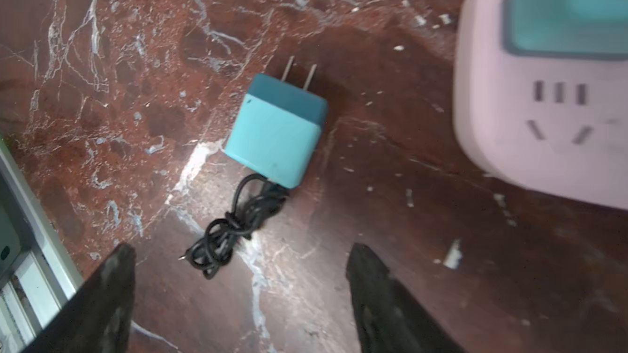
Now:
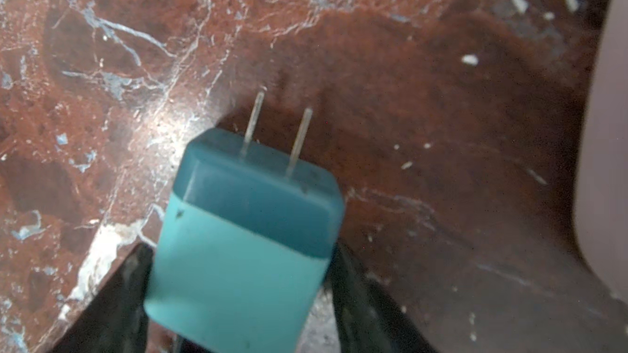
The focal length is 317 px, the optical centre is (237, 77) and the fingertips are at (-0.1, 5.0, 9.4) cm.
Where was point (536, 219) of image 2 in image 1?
[440, 131]
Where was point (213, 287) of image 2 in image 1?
[263, 138]
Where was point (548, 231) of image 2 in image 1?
[446, 138]
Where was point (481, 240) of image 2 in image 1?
[410, 144]
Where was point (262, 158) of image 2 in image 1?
[290, 84]
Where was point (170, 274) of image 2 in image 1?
[241, 130]
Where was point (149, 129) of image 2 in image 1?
[231, 87]
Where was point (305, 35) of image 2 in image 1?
[316, 37]
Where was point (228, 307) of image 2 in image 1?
[269, 148]
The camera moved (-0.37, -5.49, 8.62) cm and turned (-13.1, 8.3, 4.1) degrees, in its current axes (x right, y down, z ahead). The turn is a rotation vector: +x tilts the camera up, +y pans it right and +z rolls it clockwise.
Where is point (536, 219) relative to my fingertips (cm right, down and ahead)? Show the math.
In image 1: (440, 131)
Lens distortion: small
Corrected for the turn = (440, 131) rotated by (13.1, -8.3, -4.1) degrees = (380, 45)
Disparity in y = 45 - 219 = -174 px
Pixels from centre = 45 - 77 = -32 px
Depth = (focal length · move down - pixels from centre · move ahead) / disparity = (317 · (-5.49) - (-32) · 8.62) / (-174) = (-1740.33 - (-275.84)) / (-174) = -1464.49 / (-174) = 8.4 cm
Right of the camera ≈ 8.0 cm
Down from the camera ≈ 3.5 cm
From the fingertips = (right, down, depth) - fingertips = (8.0, 3.5, 8.4) - (-0.1, 5.0, 9.4) = (8.1, -1.5, -1.0) cm
Between the fingers? no
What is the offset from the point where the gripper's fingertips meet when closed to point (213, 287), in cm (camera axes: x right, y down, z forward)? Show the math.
In image 1: (263, 138)
Lens distortion: small
Corrected for the turn = (263, 138) rotated by (13.1, -8.3, -4.1) degrees = (218, 64)
Disparity in y = 64 - 287 = -223 px
Pixels from centre = 64 - 77 = -13 px
Depth = (focal length · move down - pixels from centre · move ahead) / disparity = (317 · (-5.49) - (-13) · 8.62) / (-223) = (-1740.33 - (-112.06)) / (-223) = -1628.27 / (-223) = 7.3 cm
Right of the camera ≈ -0.5 cm
Down from the camera ≈ 4.5 cm
From the fingertips = (right, down, depth) - fingertips = (-0.5, 4.5, 7.3) - (-0.1, 5.0, 9.4) = (-0.4, -0.5, -2.1) cm
Between the fingers? maybe
